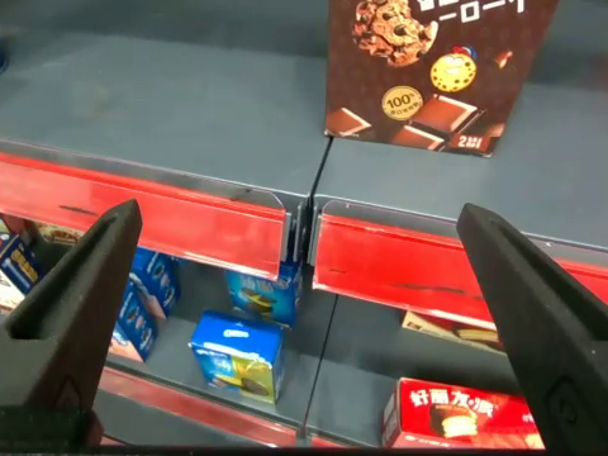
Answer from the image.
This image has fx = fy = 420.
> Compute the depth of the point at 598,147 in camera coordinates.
9.3 inches
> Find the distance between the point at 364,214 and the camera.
8.3 inches
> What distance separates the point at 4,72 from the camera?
11.8 inches
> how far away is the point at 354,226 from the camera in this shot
8.3 inches
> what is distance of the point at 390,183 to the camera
8.7 inches
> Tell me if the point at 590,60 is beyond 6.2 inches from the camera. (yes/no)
Yes
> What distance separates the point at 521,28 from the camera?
7.2 inches
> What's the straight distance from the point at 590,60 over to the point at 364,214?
8.3 inches
